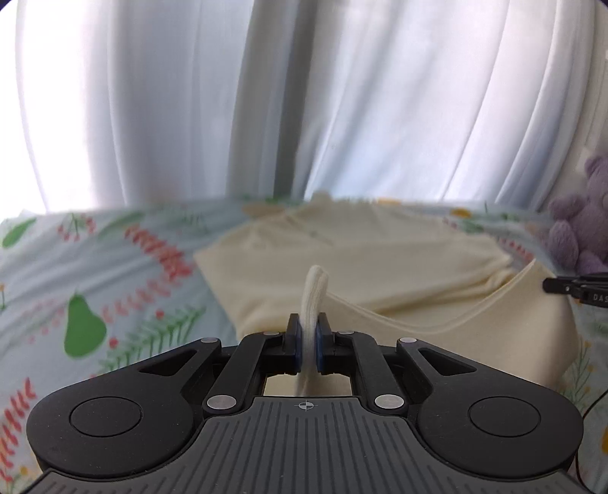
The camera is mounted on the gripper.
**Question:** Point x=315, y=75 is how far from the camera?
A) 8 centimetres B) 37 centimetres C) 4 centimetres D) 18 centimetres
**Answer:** B) 37 centimetres

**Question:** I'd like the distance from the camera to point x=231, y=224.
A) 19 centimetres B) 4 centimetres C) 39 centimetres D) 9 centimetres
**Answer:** C) 39 centimetres

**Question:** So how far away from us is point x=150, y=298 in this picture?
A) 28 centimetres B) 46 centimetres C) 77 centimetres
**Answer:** A) 28 centimetres

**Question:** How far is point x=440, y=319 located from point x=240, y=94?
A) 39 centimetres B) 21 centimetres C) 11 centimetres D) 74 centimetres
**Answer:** A) 39 centimetres

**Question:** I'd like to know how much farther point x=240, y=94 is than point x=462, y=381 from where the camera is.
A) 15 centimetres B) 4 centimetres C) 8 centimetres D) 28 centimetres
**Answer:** D) 28 centimetres

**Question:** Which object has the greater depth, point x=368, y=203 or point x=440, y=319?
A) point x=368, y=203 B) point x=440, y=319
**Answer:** A) point x=368, y=203

